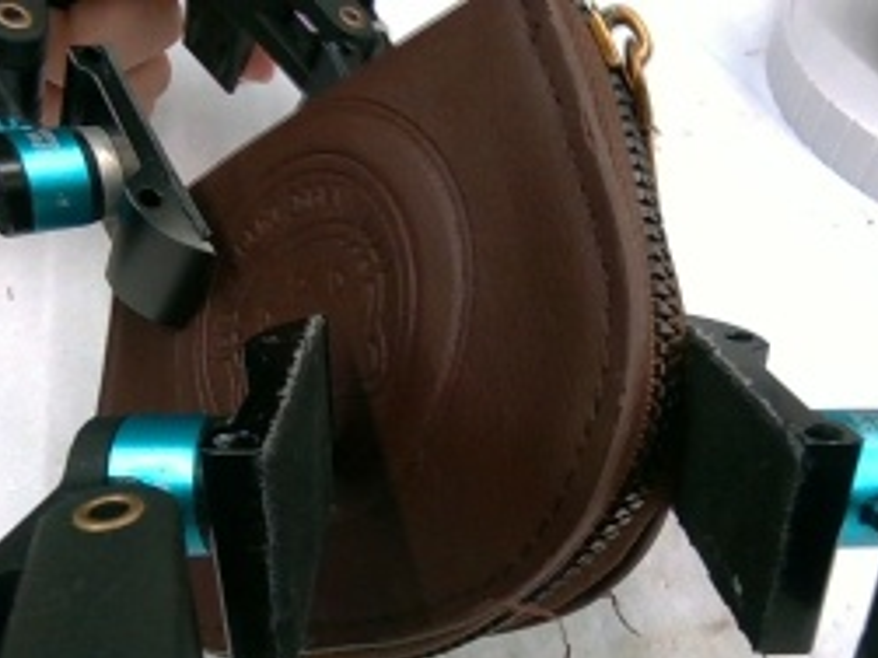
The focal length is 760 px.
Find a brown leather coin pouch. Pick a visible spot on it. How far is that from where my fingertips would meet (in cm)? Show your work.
Where the fingertips would meet: at (496, 463), depth ≈ 11.2 cm
Brown leather coin pouch: at (435, 215), depth ≈ 10.0 cm
Ahead = object depth - fingertip depth = 10.0 - 11.2 = -1.2 cm
Right of the fingertips ≈ -0.9 cm
Down from the fingertips ≈ -3.3 cm
Total distance = √(ahead² + right² + down²) = √((-1.2)² + (-0.9)² + (-3.3)²) = 3.6 cm
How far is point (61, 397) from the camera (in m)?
0.179
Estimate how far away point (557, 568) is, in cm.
9.1
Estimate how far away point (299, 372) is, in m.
0.088
